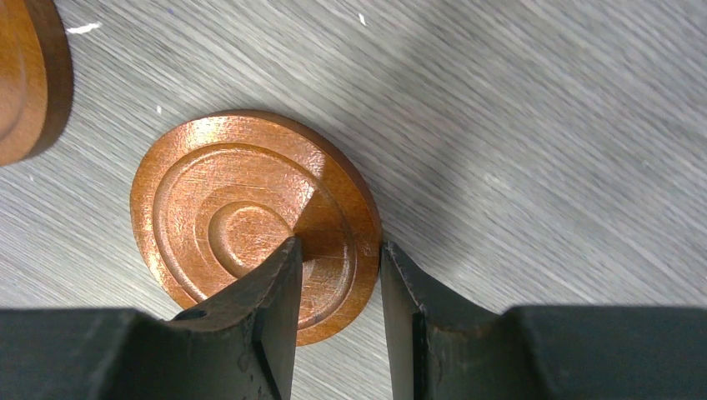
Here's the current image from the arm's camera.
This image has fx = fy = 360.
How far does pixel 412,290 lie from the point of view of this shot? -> 3.5 in or so.
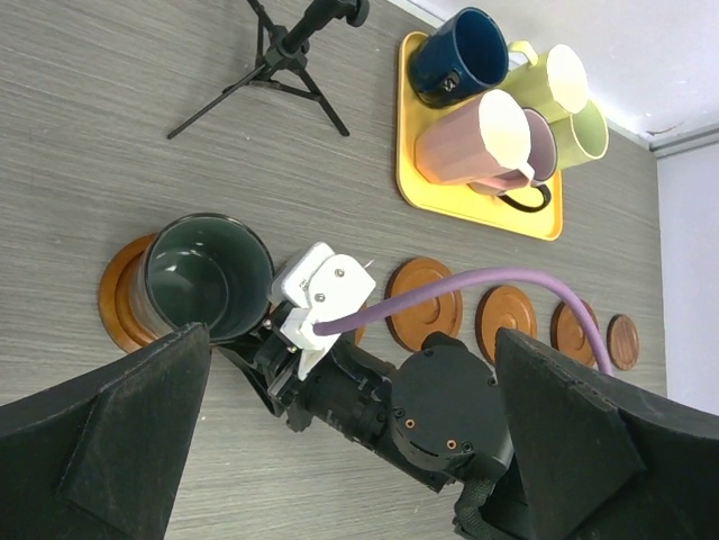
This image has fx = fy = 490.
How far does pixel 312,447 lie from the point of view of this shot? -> 18.2 in or so.
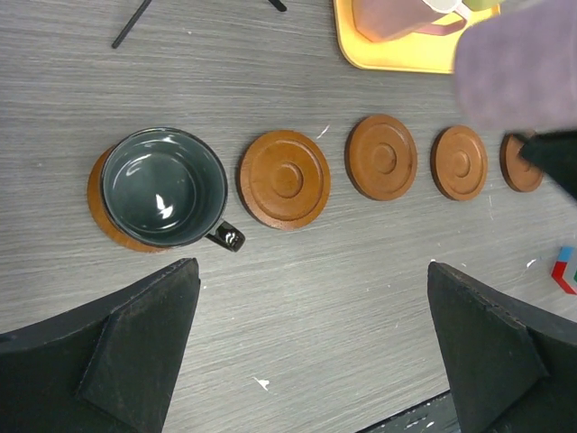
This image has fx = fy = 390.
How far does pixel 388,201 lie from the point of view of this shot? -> 19.8 in or so.
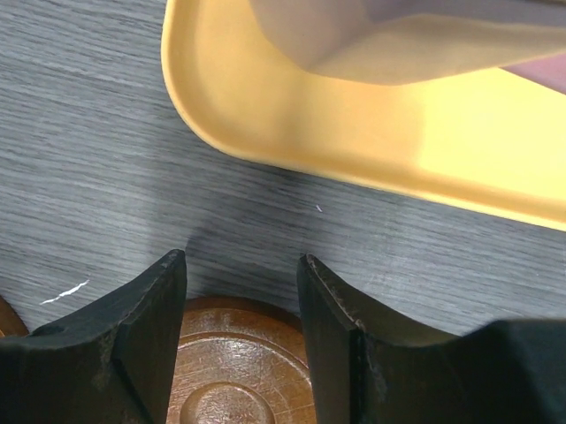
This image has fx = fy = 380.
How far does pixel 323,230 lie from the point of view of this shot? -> 5.9 in or so.
